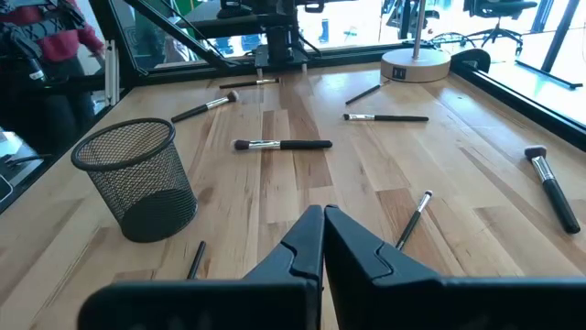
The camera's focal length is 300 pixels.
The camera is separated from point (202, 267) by 27 centimeters.
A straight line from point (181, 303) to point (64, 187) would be 46 centimeters long.
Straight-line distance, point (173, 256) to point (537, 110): 53 centimeters.
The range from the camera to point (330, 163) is 39 centimeters.
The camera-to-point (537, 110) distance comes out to 44 centimeters.
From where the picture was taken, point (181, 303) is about 3 centimeters away.
